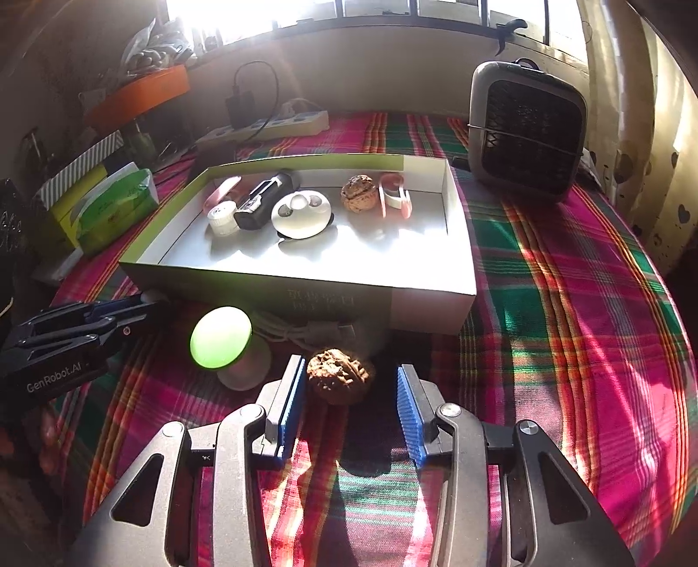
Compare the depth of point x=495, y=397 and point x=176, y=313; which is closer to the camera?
point x=495, y=397
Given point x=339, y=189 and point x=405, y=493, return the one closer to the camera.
point x=405, y=493
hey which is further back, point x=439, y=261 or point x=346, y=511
point x=439, y=261
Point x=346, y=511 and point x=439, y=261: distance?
about 0.152 meters
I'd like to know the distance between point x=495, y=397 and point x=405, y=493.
about 0.062 meters
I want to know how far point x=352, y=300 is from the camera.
about 0.124 meters
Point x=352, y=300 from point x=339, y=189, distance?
about 0.147 meters
